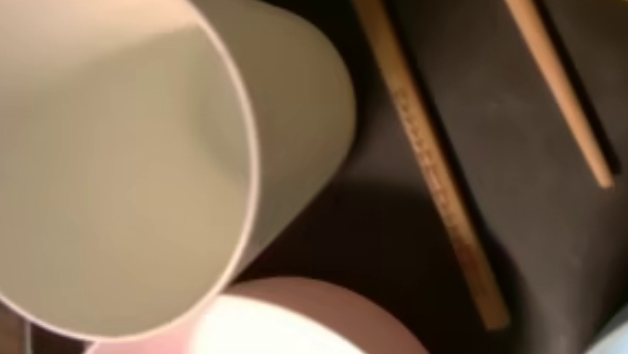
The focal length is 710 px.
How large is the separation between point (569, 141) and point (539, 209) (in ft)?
0.07

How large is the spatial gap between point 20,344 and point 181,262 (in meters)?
0.14

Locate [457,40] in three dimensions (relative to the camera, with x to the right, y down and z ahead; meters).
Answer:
(0.040, -0.037, 0.193)

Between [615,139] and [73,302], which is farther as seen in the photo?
[615,139]

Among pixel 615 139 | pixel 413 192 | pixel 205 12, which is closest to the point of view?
pixel 205 12

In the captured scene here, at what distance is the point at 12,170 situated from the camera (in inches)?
6.57

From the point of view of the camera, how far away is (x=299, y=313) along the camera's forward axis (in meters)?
0.18

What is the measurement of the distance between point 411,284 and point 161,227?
0.245 feet

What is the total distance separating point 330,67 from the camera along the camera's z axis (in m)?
0.19

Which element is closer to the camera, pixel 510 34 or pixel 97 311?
pixel 97 311

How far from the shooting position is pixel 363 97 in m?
0.21

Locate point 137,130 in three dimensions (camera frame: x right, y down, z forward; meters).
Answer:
(-0.045, -0.012, 0.196)

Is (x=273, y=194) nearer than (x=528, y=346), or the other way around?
(x=273, y=194)

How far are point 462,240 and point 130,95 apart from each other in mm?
98

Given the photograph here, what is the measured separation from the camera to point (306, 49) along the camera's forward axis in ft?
0.59

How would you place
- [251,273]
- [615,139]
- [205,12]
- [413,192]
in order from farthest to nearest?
[251,273], [413,192], [615,139], [205,12]

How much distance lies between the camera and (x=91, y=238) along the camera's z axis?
171 millimetres

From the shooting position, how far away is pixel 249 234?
13.5cm

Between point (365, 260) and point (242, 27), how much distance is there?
0.309 ft

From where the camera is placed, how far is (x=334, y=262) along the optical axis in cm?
22.0

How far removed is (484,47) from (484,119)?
0.065 ft

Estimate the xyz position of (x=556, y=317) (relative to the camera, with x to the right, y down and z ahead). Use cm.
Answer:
(7.0, 4.0, 19.6)

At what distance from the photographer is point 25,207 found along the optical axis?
16.7 cm
